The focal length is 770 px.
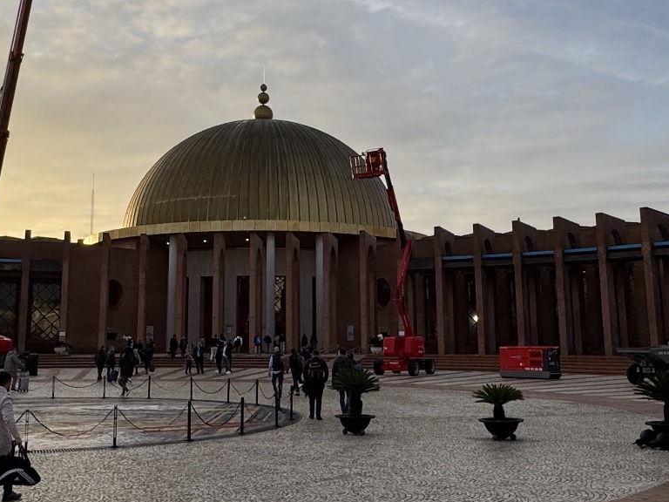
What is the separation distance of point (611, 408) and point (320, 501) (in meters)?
12.9

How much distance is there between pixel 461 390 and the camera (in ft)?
85.6

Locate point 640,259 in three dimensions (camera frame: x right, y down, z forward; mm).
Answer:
(15652, 361, 40711)

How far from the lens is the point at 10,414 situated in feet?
28.9

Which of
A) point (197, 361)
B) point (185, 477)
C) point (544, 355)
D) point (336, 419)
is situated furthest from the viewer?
point (197, 361)

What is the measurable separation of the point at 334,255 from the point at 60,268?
17421 millimetres

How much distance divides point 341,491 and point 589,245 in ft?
124

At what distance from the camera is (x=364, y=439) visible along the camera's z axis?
14.4m

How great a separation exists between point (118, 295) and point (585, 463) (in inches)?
1639

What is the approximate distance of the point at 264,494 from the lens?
9307 mm

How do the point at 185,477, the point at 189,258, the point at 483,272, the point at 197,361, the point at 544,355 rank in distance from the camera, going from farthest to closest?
the point at 189,258, the point at 483,272, the point at 197,361, the point at 544,355, the point at 185,477

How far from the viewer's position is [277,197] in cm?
5180

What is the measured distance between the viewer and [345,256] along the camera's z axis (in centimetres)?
5288

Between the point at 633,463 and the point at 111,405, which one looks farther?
the point at 111,405

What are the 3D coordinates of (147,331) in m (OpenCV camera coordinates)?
(-11.64, 4.96, 47.82)

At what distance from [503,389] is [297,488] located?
5.87 metres

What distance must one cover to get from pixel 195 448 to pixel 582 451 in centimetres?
626

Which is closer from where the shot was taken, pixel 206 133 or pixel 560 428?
pixel 560 428

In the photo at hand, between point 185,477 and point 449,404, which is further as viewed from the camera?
point 449,404

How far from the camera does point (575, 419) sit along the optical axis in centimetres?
1738

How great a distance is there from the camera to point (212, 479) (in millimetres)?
10223

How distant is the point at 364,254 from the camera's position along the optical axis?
49.9 metres

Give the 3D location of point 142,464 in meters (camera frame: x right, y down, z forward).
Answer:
(-2.84, 3.11, 11.46)
